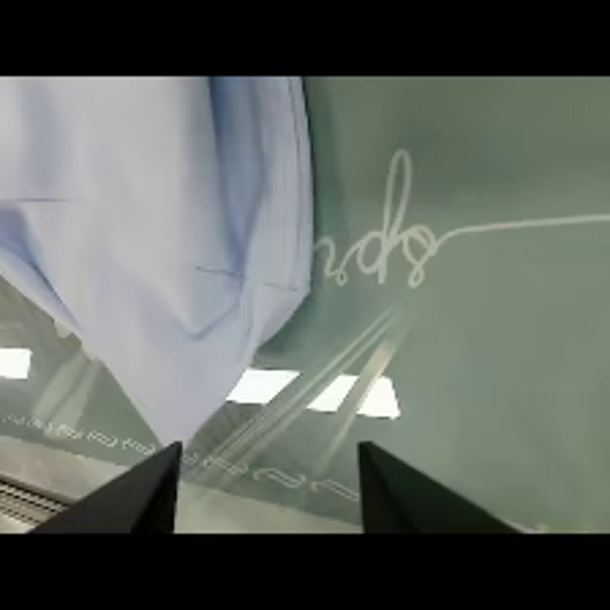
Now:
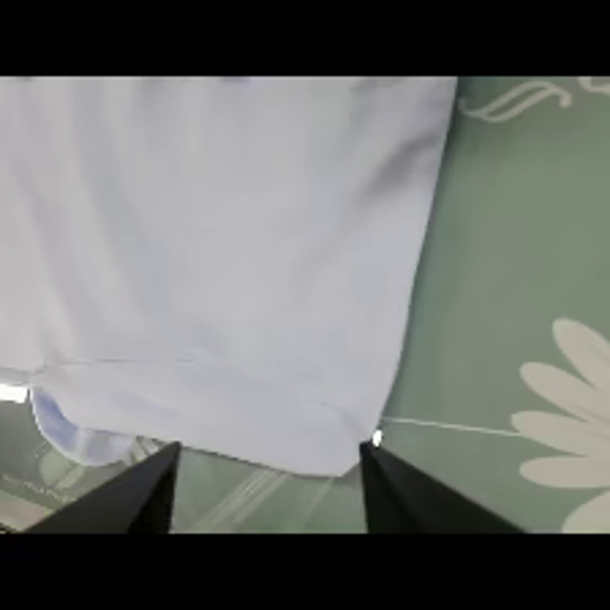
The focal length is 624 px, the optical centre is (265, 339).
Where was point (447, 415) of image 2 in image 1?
[566, 205]
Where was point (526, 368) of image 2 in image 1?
out of view
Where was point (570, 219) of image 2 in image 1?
out of view
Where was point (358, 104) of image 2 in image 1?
out of view
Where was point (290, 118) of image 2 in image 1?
out of view
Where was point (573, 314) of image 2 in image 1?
out of view
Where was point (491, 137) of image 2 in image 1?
out of view
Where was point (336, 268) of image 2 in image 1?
out of view
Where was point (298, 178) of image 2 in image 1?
out of view
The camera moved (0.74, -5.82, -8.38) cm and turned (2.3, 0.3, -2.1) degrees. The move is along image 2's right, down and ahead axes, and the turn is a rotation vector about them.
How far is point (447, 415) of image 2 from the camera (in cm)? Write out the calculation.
Same point in image 1: (566, 205)
Lens distortion: small
With the camera's turn undone = (566, 205) rotated by (-2.3, -0.3, 2.1) degrees = (564, 242)
Parallax in y = 242 - 415 = -173 px
Pixels from centre = 242 - 339 = -97 px
Depth = (focal length · move down - pixels from centre · move ahead) / parallax = (624 · (-5.82) - (-97) · (-8.38)) / (-173) = (-3631.68 - 812.86) / (-173) = -4444.54 / (-173) = 25.7 cm
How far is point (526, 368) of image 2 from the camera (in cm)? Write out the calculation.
Same point in image 1: out of view, so can't triangulate
Estimated depth ≈ 22.8 cm
